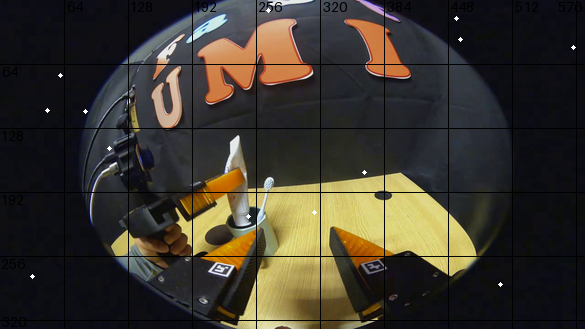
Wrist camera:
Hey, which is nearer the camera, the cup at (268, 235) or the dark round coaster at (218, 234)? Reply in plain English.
The cup is closer to the camera.
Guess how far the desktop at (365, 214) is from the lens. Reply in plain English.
It's roughly 11.8 inches from the lens.
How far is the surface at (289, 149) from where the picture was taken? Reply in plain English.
Close to 18.3 inches.
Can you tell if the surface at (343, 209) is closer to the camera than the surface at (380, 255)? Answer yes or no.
no
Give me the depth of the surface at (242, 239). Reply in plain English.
About 4.6 inches from the camera.
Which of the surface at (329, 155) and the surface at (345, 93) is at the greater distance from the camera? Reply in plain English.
That's the surface at (329, 155).
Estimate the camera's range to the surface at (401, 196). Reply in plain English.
That's 13.0 inches.
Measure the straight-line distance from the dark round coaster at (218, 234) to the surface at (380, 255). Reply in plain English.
About 14.7 inches, straight-line.
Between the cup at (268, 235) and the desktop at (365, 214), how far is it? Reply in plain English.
About 8.8 inches apart.
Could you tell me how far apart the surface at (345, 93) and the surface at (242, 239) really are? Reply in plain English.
About 17.0 inches.
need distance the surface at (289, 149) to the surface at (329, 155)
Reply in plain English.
About 5.1 inches.
